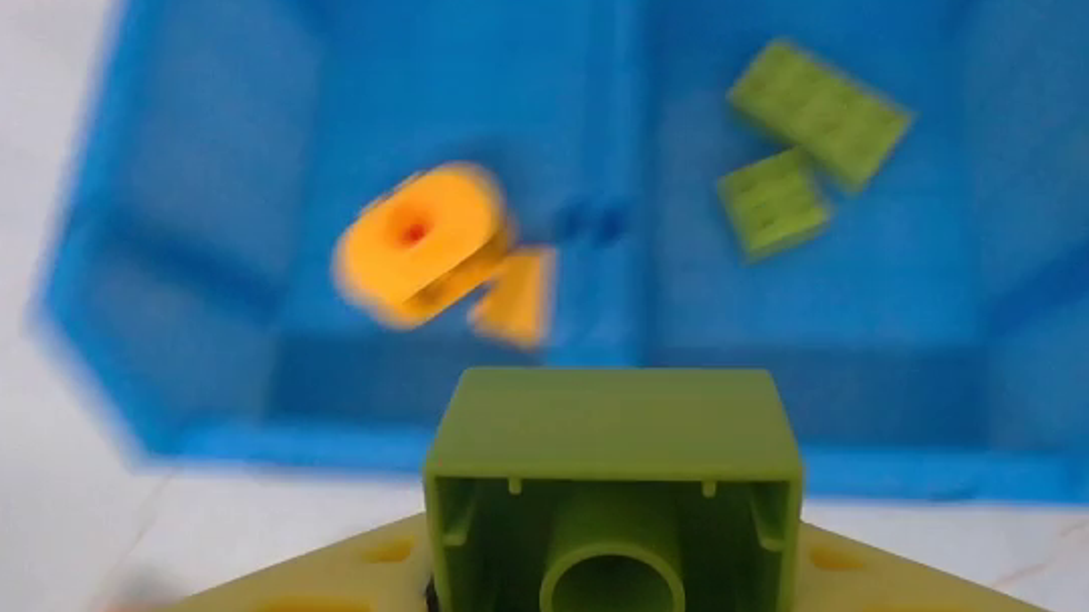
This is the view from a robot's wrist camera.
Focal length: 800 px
Not the length, the width: how wide is the green brick located at (776, 207) in mm?

Approx. 35 mm.

The lime green lego located at (615, 510) — depth in mm?

Approx. 73 mm.

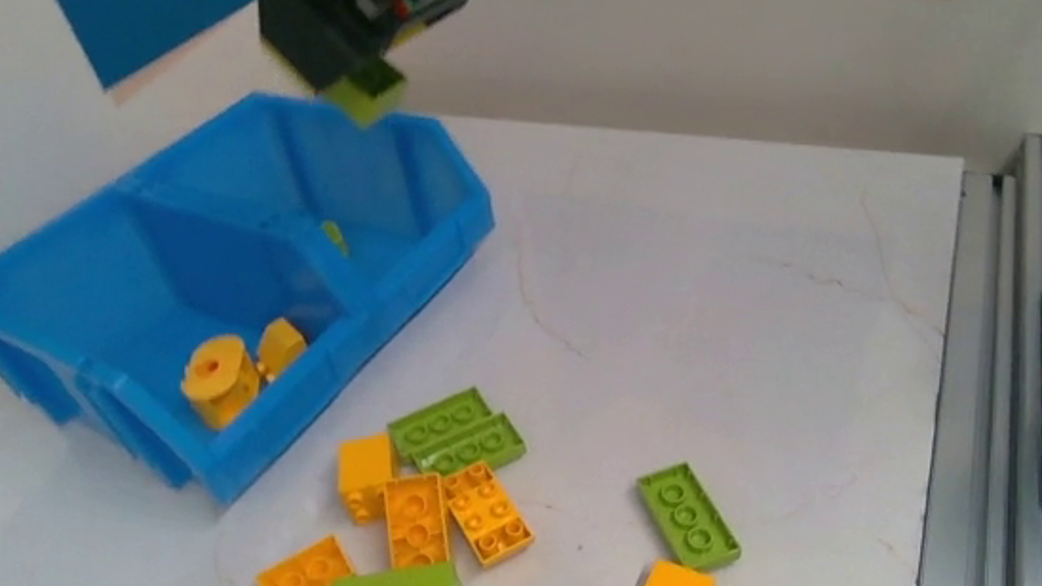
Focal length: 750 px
Not the length, the width: how wide is the blue tray in mm?

Approx. 342 mm.

The blue tray — depth in mm?

Approx. 544 mm.

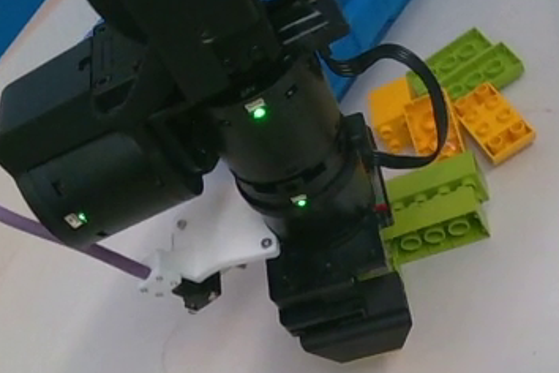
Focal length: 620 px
Not the length, the width: how wide is the orange-yellow brick located at (493, 122) in mm?

Approx. 31 mm.

The orange-yellow brick located at (493, 122) — depth in mm?

Approx. 411 mm.

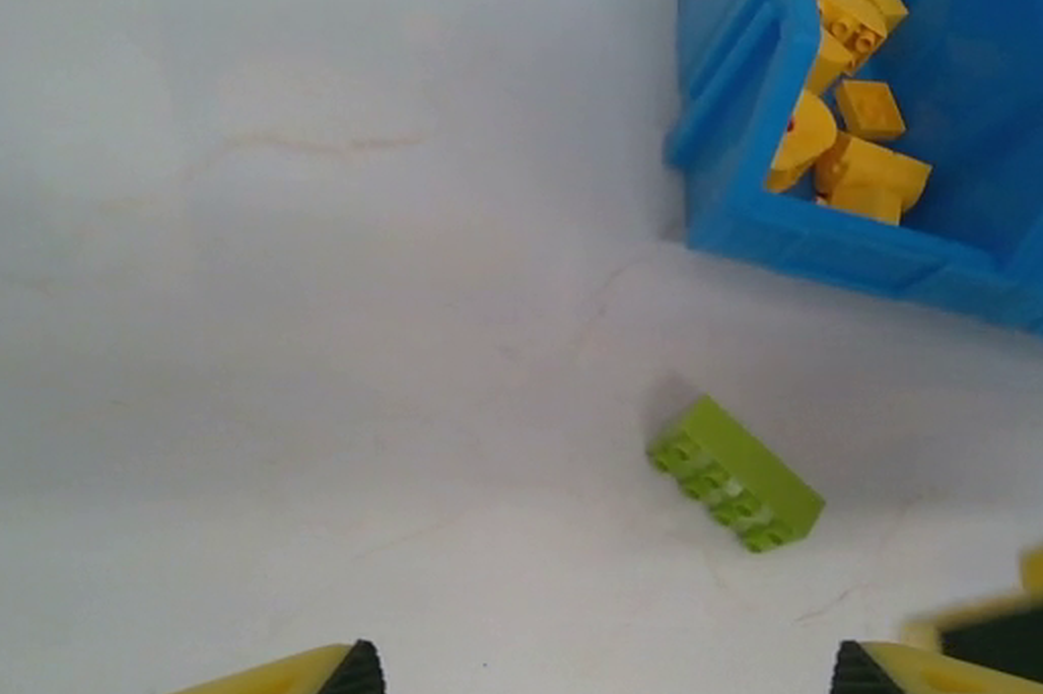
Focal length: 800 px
The lime green lego located at (717, 459) — depth in mm?

Approx. 297 mm.

